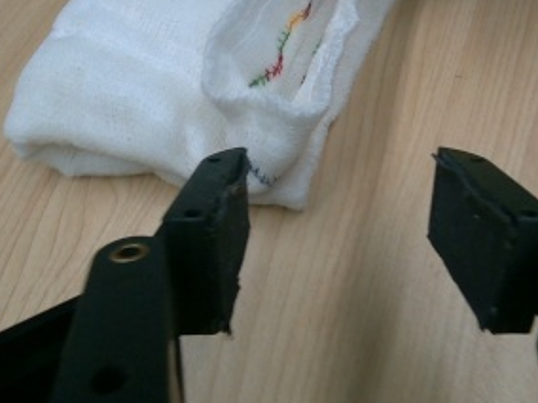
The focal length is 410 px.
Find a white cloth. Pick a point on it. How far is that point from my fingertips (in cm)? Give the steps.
Where the fingertips would meet: pixel (330, 173), depth ≈ 10.8 cm
White cloth: pixel (146, 97), depth ≈ 14.2 cm
Ahead = object depth − fingertip depth = 14.2 − 10.8 = 3.4 cm
Right of the fingertips ≈ -6.2 cm
Down from the fingertips ≈ -2.8 cm
Distance = √(ahead² + right² + down²) = √(3.4² + (-6.2)² + (-2.8)²) = 7.6 cm
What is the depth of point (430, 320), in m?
0.13
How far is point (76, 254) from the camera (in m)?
0.15
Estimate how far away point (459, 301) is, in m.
0.14
